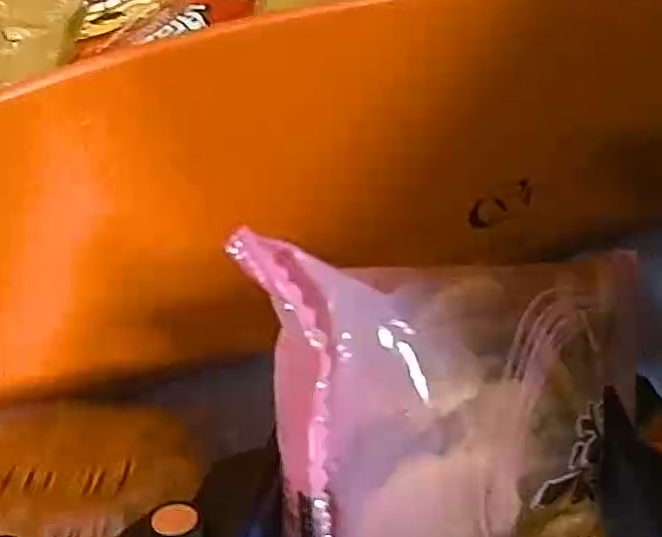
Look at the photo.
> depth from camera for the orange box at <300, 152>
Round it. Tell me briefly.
Around 11 centimeters.
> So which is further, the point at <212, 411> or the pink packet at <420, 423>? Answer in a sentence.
The point at <212, 411> is farther.
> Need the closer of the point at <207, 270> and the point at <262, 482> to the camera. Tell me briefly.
The point at <262, 482>, it seems.
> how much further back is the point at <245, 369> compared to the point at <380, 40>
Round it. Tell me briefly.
Around 8 centimeters deeper.
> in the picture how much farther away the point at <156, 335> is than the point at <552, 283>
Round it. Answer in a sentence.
I'd say 5 centimeters.
